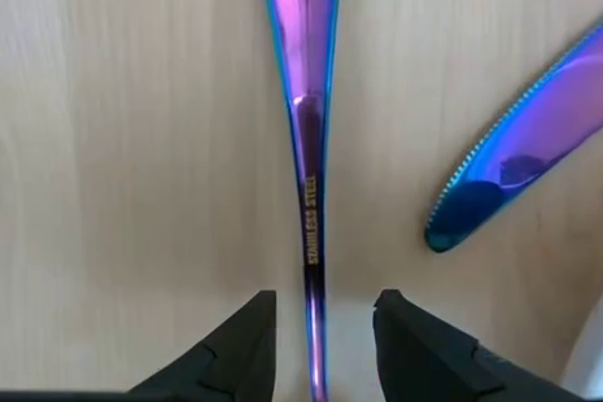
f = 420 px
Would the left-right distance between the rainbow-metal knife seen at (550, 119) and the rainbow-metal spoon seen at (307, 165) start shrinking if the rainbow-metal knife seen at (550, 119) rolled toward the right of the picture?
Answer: no
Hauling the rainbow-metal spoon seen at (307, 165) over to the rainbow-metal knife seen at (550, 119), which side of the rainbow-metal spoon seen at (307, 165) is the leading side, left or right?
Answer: right
